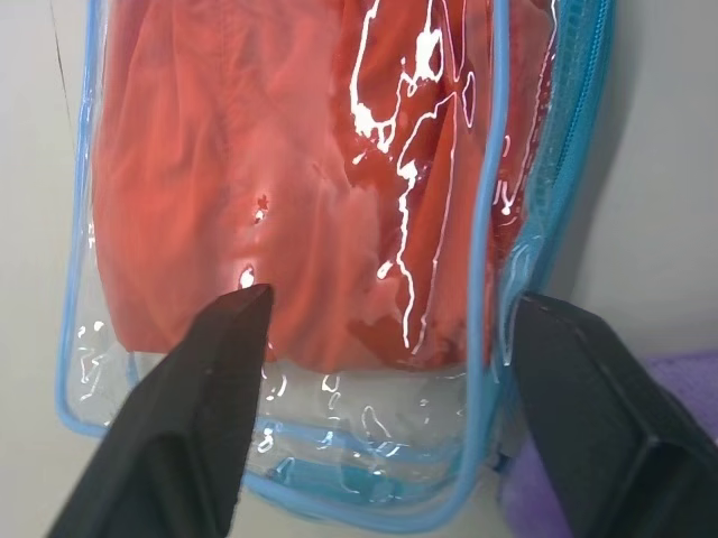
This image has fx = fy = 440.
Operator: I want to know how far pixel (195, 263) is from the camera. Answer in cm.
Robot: Roughly 15.1 centimeters from the viewpoint.
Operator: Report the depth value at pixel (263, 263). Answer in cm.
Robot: I'd estimate 14.1 centimeters.
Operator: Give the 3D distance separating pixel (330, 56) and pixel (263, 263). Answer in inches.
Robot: About 2.6 inches.
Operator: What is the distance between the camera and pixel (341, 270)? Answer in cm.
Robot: That's 12.5 centimeters.
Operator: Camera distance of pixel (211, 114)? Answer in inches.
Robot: It's about 5.8 inches away.
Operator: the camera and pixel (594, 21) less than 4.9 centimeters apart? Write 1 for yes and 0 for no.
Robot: 0
